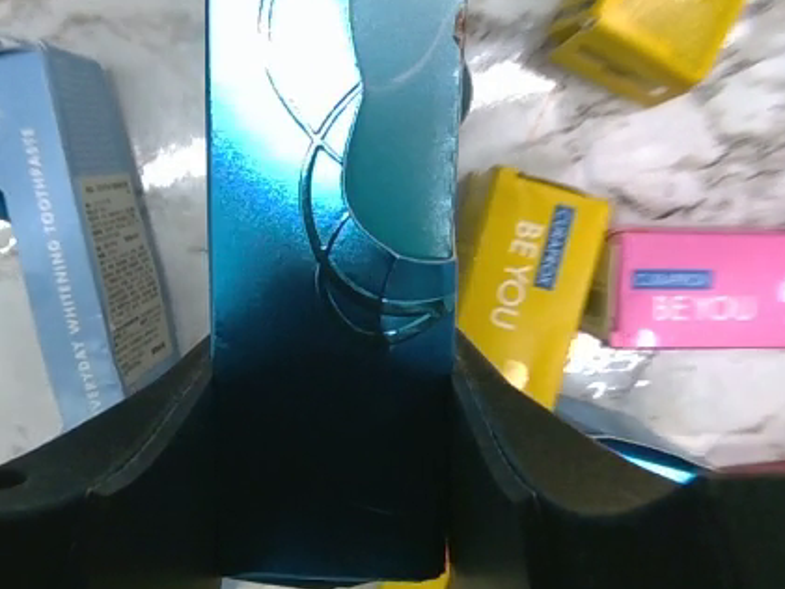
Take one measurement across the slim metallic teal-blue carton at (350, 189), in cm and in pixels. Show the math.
Real span ≈ 3.7 cm
Edges: (209, 189), (454, 189)
Span in pixels = 454 - 209 = 245 px
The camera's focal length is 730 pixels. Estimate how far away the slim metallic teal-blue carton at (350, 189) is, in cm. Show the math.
Depth = focal length · real span / span in pixels = 730 · 3.7 / 245 = 11.0 cm
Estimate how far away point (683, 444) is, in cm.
24.0
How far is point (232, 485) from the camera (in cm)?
10.8
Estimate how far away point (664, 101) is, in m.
0.21
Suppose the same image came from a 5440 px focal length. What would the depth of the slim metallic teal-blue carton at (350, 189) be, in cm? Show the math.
Depth = focal length · real span / span in pixels = 5440 · 3.7 / 245 = 82.2 cm
